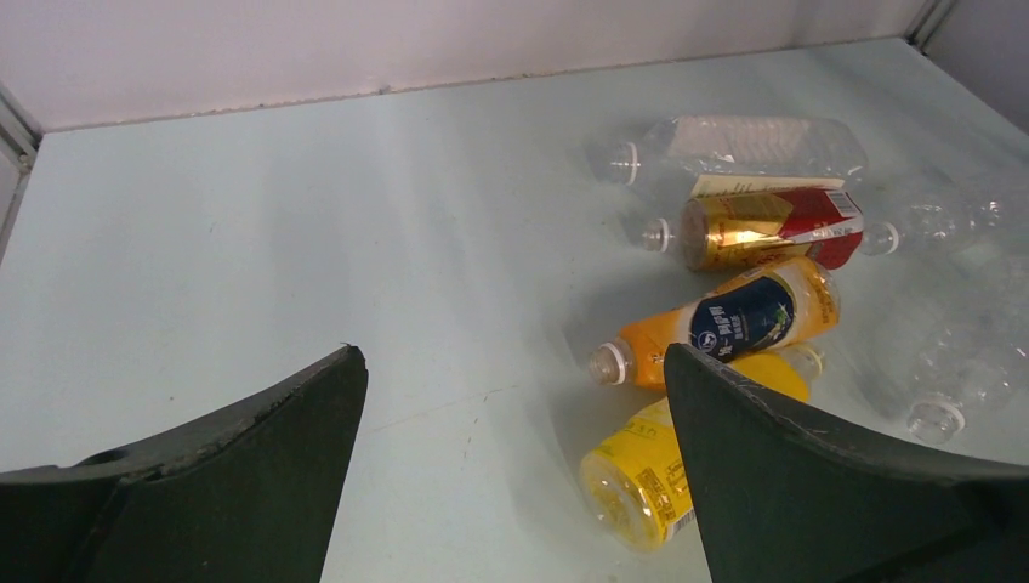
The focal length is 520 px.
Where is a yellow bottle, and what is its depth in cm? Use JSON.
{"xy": [773, 306], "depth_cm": 39.6}
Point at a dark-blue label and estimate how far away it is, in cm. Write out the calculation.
Location: (740, 322)
Endpoints: (730, 290), (754, 351)
Apparent span = √((754 − 730)² + (351 − 290)²) = 66 px
True span ≈ 4.9 cm
Distance = focal length × true span ÷ apparent span = 520 × 4.9 ÷ 66 = 38.6 cm
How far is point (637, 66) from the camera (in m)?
0.674
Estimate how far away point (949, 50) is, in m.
0.774
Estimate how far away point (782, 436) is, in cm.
8.1
